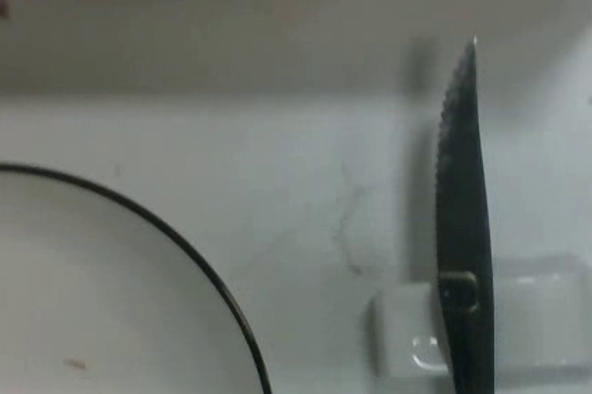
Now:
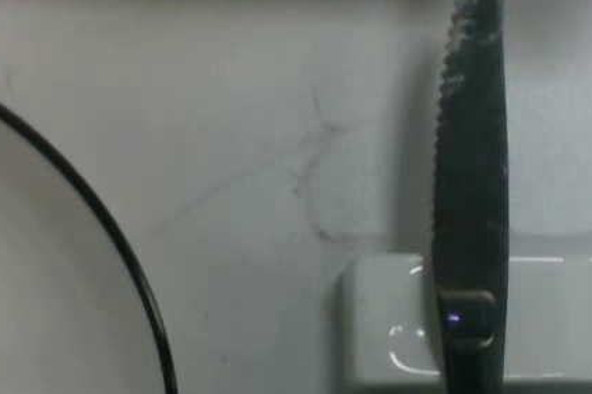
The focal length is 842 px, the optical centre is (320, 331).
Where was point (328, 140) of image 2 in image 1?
[356, 199]
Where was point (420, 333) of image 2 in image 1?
[434, 341]
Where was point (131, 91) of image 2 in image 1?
[209, 173]
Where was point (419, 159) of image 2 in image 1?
[424, 209]
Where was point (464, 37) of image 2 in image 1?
[450, 127]
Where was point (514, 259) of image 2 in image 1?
[498, 281]
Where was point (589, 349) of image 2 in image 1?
[556, 343]
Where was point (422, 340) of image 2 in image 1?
[435, 346]
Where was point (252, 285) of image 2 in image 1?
[307, 311]
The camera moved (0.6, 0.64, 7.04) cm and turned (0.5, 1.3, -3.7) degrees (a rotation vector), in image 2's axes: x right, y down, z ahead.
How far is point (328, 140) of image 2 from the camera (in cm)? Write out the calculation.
In image 1: (356, 199)
Lens distortion: small
With the camera's turn undone = (356, 199) rotated by (-0.5, -1.3, 3.7) degrees = (345, 209)
Disparity in y = 209 − 140 = 69 px
Pixels from centre = 209 − 331 = -122 px
Depth = (focal length × move down − pixels from centre × move ahead) ÷ disparity = (842 × 0.64 − (-122) × 7.04) ÷ 69 = (538.88 − (-858.88)) ÷ 69 = 1397.76 ÷ 69 = 20.3 cm
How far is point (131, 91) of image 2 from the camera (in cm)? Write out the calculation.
In image 1: (209, 173)
Lens distortion: small
With the camera's turn undone = (209, 173) rotated by (-0.5, -1.3, 3.7) degrees = (200, 173)
Disparity in y = 173 − 91 = 82 px
Pixels from centre = 173 − 331 = -158 px
Depth = (focal length × move down − pixels from centre × move ahead) ÷ disparity = (842 × 0.64 − (-158) × 7.04) ÷ 82 = (538.88 − (-1112.32)) ÷ 82 = 1651.2 ÷ 82 = 20.1 cm
